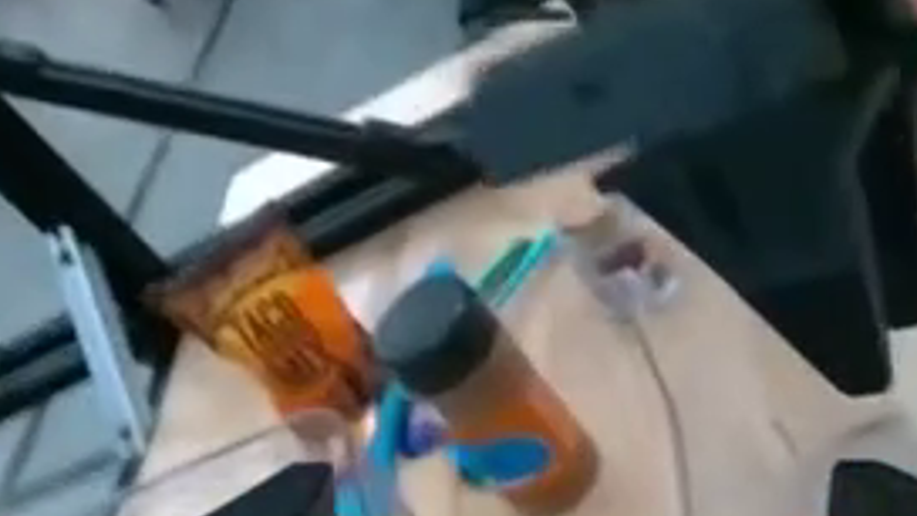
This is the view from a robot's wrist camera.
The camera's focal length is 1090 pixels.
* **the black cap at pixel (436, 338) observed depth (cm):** 39
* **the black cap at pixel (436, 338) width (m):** 0.04
